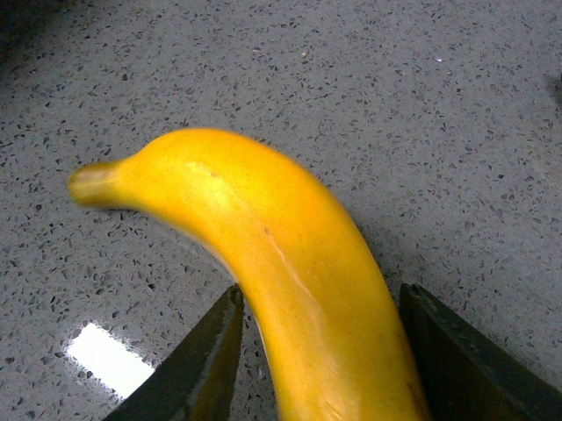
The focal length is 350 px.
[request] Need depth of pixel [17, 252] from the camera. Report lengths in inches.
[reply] Roughly 5.3 in from the viewpoint.
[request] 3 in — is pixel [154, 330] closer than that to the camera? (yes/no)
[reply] no
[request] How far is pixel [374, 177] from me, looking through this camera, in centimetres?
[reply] Close to 14.6 cm.
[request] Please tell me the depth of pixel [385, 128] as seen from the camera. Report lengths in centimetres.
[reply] Depth: 15.5 cm.
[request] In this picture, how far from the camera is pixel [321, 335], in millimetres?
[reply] Estimated at 80 mm.
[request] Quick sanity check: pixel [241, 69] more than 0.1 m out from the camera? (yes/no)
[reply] yes
